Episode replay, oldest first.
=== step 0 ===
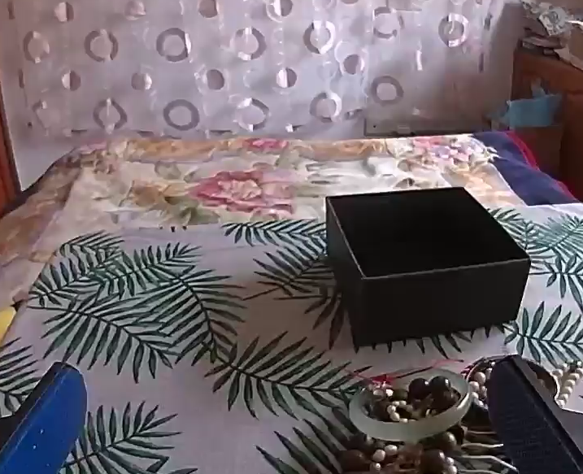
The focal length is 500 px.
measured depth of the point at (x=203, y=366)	32.5 centimeters.
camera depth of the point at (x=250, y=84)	211.6 centimeters.
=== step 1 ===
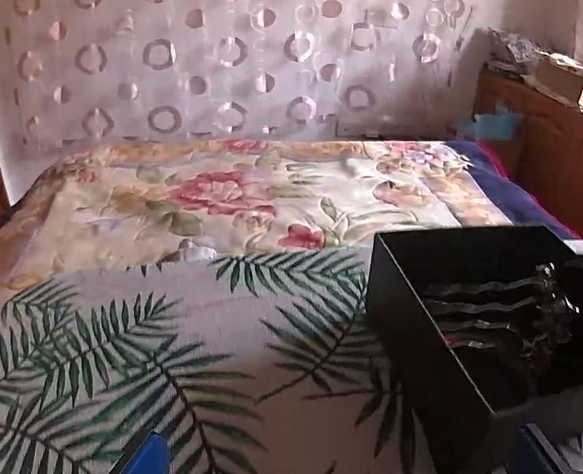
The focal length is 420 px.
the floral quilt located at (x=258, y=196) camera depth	103.0 centimeters.
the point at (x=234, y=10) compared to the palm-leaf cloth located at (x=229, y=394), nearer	The palm-leaf cloth located at (x=229, y=394).
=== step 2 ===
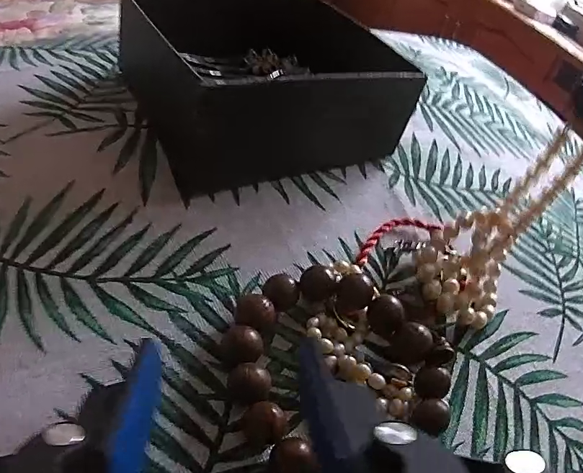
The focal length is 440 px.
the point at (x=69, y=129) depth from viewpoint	20.2 centimeters.
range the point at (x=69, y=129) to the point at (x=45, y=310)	10.9 centimeters.
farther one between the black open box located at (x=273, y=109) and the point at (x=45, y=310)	The black open box located at (x=273, y=109).
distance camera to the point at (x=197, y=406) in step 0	29.2 centimeters.
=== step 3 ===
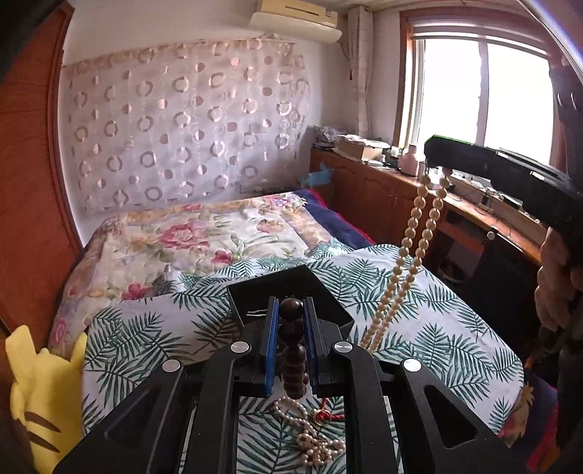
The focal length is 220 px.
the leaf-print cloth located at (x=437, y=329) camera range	30.6 centimeters.
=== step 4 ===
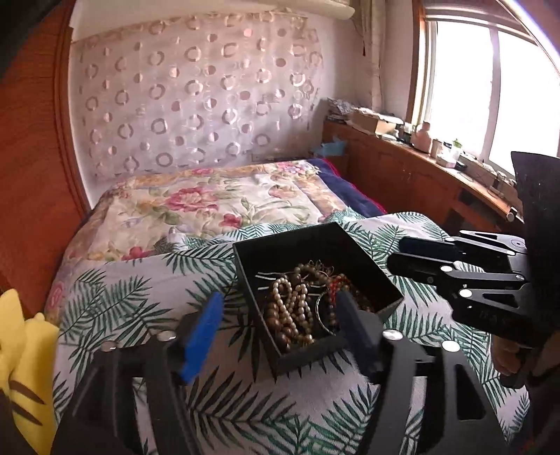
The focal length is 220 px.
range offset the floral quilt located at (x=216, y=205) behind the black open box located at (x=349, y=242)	68.4 centimeters.
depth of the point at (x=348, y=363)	17.4 centimeters.
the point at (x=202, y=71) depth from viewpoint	130.0 centimeters.
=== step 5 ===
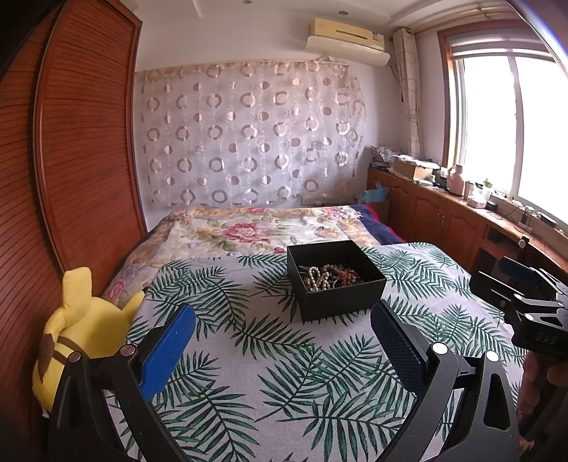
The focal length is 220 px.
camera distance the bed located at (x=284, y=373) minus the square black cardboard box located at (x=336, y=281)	-11.6 centimeters.
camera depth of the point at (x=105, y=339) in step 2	13.6 centimeters.
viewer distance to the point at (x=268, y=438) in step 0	27.1 centimeters.
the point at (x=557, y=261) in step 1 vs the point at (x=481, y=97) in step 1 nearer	The point at (x=557, y=261) in step 1.
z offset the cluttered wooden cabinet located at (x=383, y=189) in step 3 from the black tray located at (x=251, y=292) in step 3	117.9 centimeters.
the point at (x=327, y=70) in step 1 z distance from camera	190.9 centimeters.
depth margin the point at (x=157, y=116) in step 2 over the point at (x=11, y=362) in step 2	8.1 centimeters.
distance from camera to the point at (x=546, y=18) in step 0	188.7 centimeters.
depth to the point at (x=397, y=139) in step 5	202.9 centimeters.
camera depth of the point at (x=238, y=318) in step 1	25.2 centimeters.
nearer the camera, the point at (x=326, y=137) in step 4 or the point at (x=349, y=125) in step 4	The point at (x=349, y=125) in step 4.
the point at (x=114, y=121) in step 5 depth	72.7 centimeters.
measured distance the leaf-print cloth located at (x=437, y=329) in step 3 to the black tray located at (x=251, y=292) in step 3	31.7 centimeters.
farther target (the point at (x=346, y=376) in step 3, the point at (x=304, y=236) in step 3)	The point at (x=304, y=236) in step 3.
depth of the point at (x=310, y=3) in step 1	172.5 centimeters.
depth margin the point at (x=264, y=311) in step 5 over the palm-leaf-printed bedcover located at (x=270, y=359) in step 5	7.5 centimeters.
